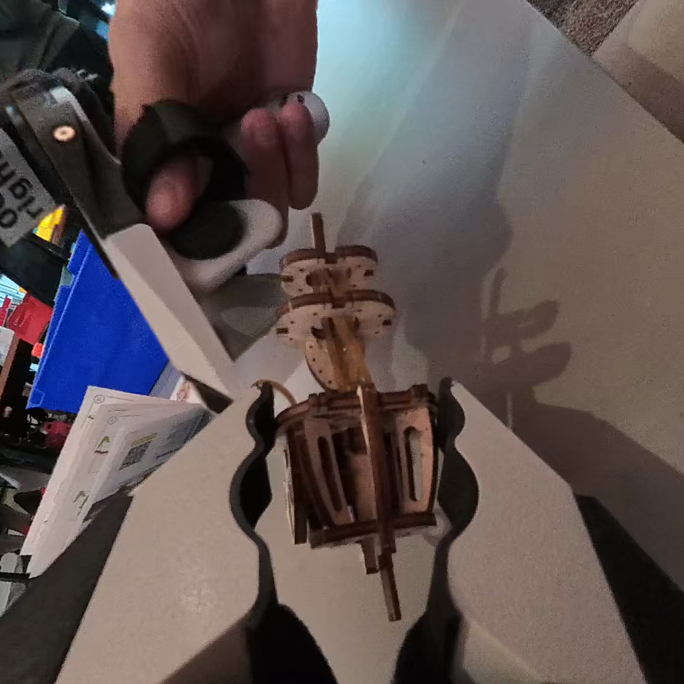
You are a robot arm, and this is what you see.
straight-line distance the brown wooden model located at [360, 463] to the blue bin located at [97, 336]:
0.44 meters
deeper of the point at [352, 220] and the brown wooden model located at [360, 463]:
The point at [352, 220]
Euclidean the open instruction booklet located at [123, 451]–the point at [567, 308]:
0.27 meters
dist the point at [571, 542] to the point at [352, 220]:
0.24 meters
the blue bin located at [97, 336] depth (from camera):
0.49 meters
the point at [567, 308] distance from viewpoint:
0.16 meters
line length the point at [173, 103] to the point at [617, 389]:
0.17 meters
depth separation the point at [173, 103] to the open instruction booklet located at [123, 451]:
0.12 meters
